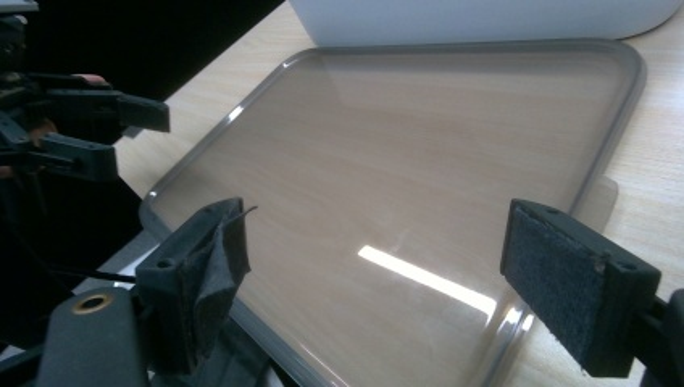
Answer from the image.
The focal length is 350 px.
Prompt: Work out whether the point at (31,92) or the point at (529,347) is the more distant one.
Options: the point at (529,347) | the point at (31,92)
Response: the point at (31,92)

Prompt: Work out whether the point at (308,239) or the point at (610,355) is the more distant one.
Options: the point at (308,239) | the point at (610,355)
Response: the point at (308,239)

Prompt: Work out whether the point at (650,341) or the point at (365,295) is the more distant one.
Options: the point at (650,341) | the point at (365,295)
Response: the point at (365,295)

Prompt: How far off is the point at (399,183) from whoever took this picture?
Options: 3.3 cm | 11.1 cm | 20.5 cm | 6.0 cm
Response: 20.5 cm

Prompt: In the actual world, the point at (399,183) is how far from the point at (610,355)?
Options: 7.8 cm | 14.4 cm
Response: 14.4 cm

